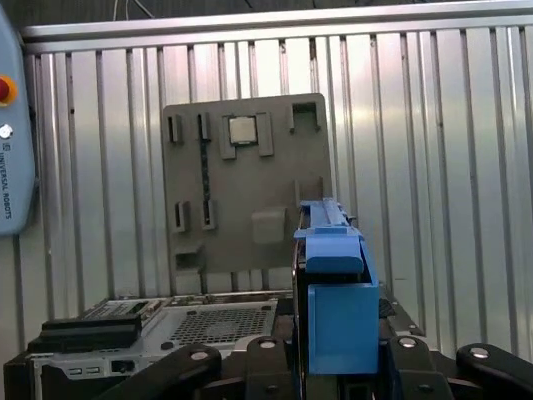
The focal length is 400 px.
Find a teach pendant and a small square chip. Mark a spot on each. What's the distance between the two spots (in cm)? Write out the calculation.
Teach pendant: pixel (7, 161), depth ≈ 47.3 cm
Small square chip: pixel (242, 129), depth ≈ 49.8 cm
Gap in the image plane ≈ 28.3 cm
Depth gap = 49.8 - 47.3 = 2.5 cm
Straight-line distance = √(gap in the image plane² + depth gap²) = √(28.3² + 2.5²) = 28.4 cm
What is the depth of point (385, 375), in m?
0.11
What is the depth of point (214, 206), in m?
0.50
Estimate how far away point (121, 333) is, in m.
0.36
